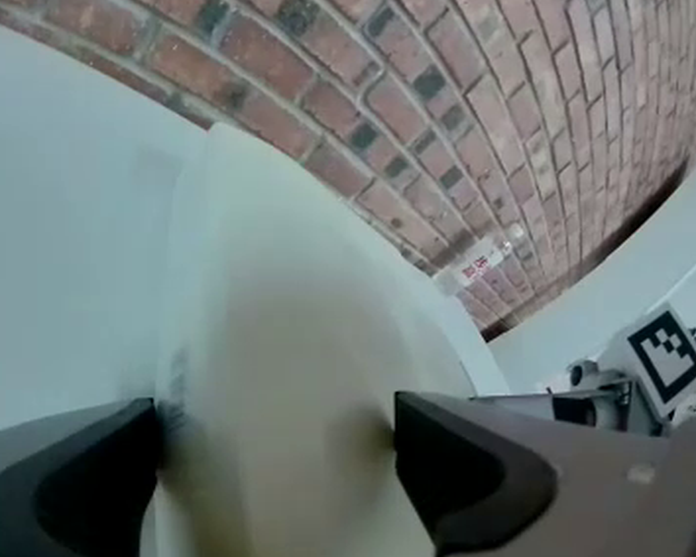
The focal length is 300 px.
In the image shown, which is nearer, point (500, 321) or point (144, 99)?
point (144, 99)

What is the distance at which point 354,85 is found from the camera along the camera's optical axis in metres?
0.335

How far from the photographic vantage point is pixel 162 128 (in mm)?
244

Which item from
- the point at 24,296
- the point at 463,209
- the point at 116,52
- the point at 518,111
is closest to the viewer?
the point at 24,296

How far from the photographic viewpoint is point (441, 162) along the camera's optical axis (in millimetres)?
485

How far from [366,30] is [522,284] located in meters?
1.038

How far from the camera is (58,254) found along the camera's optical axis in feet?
0.392

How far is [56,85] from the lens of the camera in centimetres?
15.4

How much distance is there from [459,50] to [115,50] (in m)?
0.423

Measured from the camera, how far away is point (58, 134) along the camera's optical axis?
0.474 ft

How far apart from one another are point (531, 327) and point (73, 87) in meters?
1.525

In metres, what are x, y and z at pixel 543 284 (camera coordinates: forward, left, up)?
(1.164, -0.809, -0.031)

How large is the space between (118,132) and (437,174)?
0.475 metres

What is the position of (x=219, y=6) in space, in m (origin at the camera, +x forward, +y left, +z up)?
(0.213, 0.117, 0.276)

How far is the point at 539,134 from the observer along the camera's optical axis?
512 millimetres

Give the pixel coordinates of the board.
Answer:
(280, 351)

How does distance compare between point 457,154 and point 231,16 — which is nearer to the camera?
point 231,16

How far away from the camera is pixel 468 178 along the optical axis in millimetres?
537
